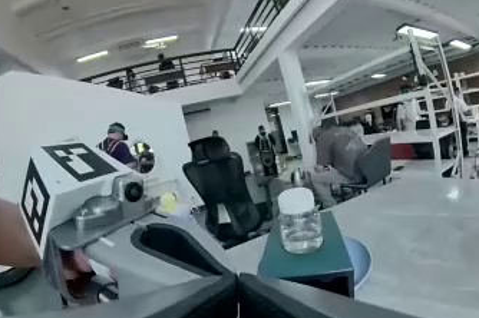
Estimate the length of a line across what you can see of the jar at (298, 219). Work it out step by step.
Real size ≈ 7.4 cm
Endpoints: (280, 222), (320, 217)
Size in the image = √((320 − 280)² + (222 − 217)²) = 40 px
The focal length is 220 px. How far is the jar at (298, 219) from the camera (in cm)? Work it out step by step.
Distance = focal length × real size / size in the image = 220 × 7.4 / 40 = 40.7 cm
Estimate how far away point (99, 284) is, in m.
0.14
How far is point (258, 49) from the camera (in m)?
3.83
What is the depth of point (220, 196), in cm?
168.8
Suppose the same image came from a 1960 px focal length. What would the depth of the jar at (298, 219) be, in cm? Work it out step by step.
Distance = focal length × real size / size in the image = 1960 × 7.4 / 40 = 362.6 cm
